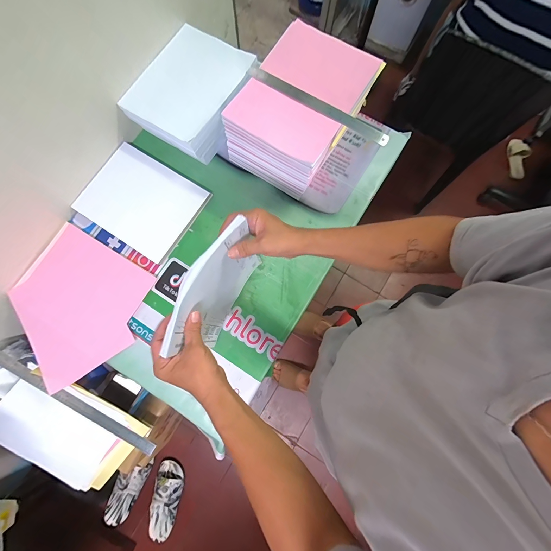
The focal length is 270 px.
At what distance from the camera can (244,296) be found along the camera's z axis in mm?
643

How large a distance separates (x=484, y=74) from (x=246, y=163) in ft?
2.392

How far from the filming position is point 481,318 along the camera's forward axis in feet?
0.698

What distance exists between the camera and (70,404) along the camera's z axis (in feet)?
2.211

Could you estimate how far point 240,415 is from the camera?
0.364 metres

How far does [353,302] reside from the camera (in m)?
1.373

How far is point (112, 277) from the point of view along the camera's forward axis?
658mm

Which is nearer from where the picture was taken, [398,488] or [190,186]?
[398,488]

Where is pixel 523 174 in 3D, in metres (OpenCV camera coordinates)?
(1.303, -0.533, 1.429)

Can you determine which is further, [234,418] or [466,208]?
[466,208]

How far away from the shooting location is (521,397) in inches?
6.38

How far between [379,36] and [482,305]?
6.706 feet

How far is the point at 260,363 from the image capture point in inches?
24.66

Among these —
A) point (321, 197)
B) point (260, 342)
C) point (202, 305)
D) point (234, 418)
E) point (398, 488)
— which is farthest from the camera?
point (321, 197)

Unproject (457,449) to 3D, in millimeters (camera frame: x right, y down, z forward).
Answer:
(123, 118, 184)

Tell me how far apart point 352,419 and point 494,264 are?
209mm

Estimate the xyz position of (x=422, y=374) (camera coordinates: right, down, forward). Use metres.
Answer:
(0.127, 0.086, 0.236)

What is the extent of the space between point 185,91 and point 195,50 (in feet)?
0.313

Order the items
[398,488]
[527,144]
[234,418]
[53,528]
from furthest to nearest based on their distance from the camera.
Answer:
1. [527,144]
2. [53,528]
3. [234,418]
4. [398,488]

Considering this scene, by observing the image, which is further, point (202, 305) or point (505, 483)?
point (202, 305)

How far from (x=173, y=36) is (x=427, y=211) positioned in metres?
1.478

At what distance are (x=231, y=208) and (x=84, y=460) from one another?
2.425 ft

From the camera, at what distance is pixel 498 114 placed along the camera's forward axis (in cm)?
84.9
